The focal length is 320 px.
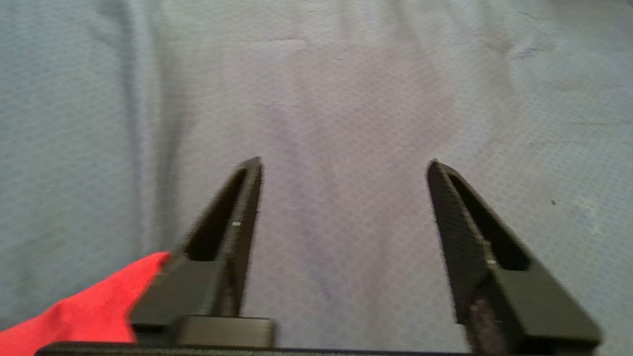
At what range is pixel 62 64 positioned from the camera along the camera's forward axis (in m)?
0.221

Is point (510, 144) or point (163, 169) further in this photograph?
point (510, 144)

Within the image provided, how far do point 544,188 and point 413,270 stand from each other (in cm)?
13.6

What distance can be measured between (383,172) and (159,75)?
17.9cm

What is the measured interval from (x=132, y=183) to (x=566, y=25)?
0.431 m

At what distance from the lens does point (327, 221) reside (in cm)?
21.8

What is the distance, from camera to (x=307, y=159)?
232 mm

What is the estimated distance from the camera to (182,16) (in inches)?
9.93

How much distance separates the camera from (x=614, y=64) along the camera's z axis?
32.0 centimetres

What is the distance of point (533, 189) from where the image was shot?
0.836 ft

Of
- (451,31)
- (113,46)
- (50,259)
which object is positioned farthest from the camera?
(451,31)

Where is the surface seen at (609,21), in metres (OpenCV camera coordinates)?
(0.314, -0.171, 0.343)

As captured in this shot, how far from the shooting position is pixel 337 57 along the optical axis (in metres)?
0.269

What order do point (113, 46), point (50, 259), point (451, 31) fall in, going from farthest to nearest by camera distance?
point (451, 31) → point (113, 46) → point (50, 259)

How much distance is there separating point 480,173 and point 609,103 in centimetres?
16.7

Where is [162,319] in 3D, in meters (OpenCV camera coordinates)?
(-0.030, 0.027, 0.060)

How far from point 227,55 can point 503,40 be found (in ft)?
0.860

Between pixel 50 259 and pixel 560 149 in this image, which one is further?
pixel 560 149

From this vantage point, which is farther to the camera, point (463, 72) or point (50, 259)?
point (463, 72)

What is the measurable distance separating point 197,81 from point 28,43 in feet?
0.380

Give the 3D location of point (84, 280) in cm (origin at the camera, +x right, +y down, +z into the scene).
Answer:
(-13.2, 5.8, 17.8)

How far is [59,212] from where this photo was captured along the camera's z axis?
0.189 metres

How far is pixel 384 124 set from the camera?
0.837ft
